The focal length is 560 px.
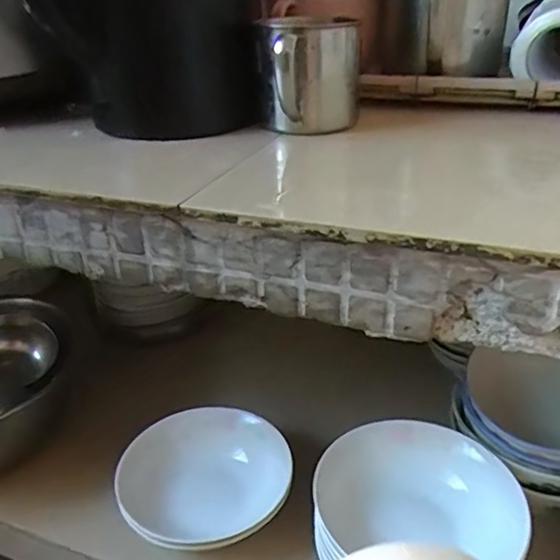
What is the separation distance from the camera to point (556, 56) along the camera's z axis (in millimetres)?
655

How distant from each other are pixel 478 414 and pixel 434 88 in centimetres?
31.7

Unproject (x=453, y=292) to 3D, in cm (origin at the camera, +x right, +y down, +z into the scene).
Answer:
(9.5, 0.7, 30.4)

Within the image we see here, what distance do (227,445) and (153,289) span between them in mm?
286

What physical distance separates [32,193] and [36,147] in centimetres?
14.6

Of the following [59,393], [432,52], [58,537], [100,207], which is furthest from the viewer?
[59,393]

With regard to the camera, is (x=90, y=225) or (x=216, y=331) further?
(x=216, y=331)

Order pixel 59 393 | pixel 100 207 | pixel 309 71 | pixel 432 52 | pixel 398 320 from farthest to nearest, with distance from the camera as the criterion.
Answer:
pixel 59 393, pixel 432 52, pixel 309 71, pixel 100 207, pixel 398 320

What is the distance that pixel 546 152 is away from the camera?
54.7 cm

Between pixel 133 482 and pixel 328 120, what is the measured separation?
40.5cm

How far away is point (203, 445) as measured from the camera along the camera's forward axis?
61.1cm

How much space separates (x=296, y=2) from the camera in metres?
0.57

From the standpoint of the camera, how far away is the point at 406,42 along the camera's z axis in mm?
575

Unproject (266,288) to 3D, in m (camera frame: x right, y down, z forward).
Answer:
(-0.008, 0.005, 0.347)

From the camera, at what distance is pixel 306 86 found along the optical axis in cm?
45.5

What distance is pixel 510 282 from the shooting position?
0.29 meters

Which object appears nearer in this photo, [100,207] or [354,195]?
[100,207]

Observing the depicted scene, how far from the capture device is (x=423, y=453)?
1.664 feet

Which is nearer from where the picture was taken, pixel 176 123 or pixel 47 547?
pixel 176 123

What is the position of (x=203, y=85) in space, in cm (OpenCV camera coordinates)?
(-7.2, -18.3, 52.5)

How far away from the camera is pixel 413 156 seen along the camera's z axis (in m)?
0.55

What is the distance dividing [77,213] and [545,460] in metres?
0.45

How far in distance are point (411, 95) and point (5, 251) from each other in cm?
38.0
